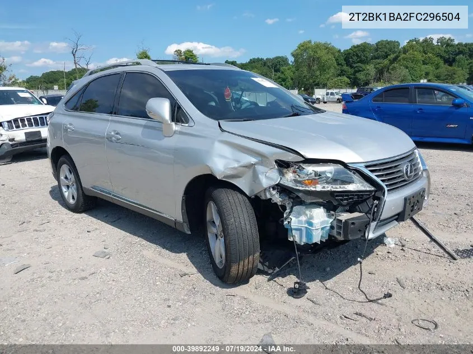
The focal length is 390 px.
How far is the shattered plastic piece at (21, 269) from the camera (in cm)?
388.4
